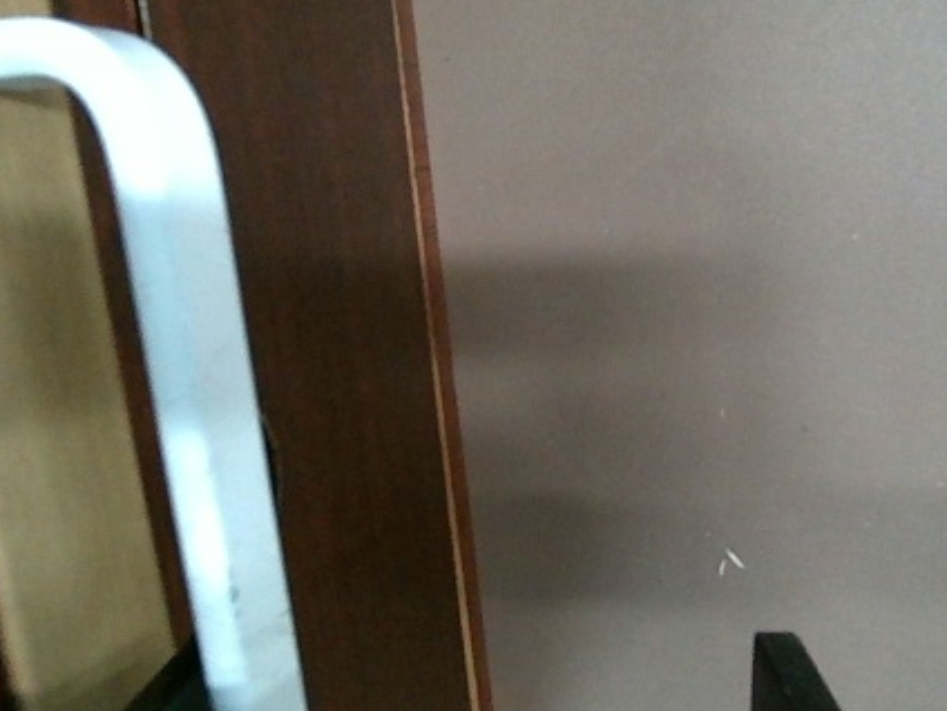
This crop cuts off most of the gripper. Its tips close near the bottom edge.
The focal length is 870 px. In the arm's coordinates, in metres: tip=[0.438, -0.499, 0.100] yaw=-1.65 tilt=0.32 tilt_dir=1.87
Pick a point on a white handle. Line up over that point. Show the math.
White handle: pixel (139, 101)
Spot straight below the gripper: (621, 485)
Offset right in the image ≈ -0.025 m
Offset up in the image ≈ 0.104 m
Image right, in the arm's axes = (cos(yaw), sin(yaw)) = (cos(-1.65), sin(-1.65)) = (-0.079, -0.997)
Image up, in the arm's axes = (-sin(yaw), cos(yaw)) = (0.997, -0.079)
Move = offset right * image right + offset up * image up = -0.025 * (-0.079, -0.997) + 0.104 * (0.997, -0.079) = (0.106, 0.017) m
Goal = tip + move = (0.438, -0.499) + (0.106, 0.017) = (0.544, -0.482) m
Distance to move = sqrt(0.106^2 + 0.017^2) = 0.107 m
Lined up before moving (within 0.02 m)? 0.107 >= 0.02, so no
